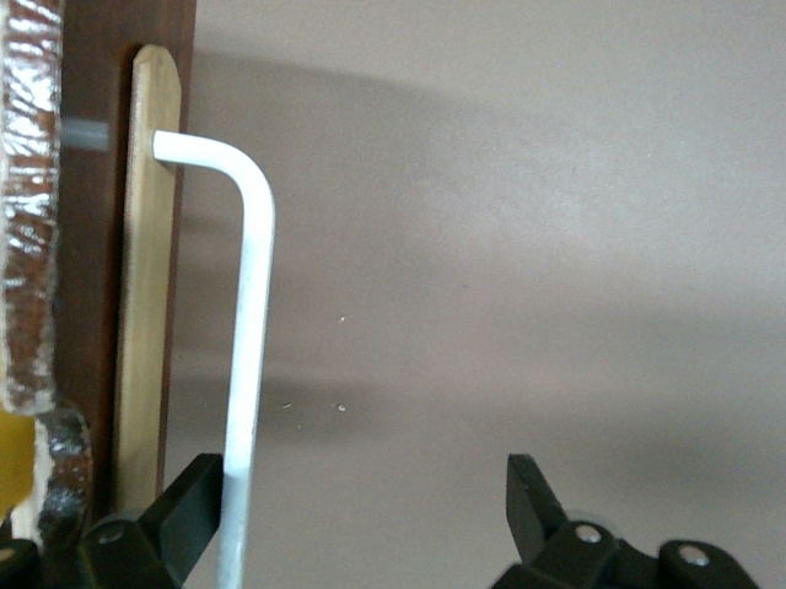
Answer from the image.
* **end effector tip to the white bar handle distance (cm):** 11.9
* **range to the yellow block seen at (x=17, y=430) from gripper tips (cm):** 10.0
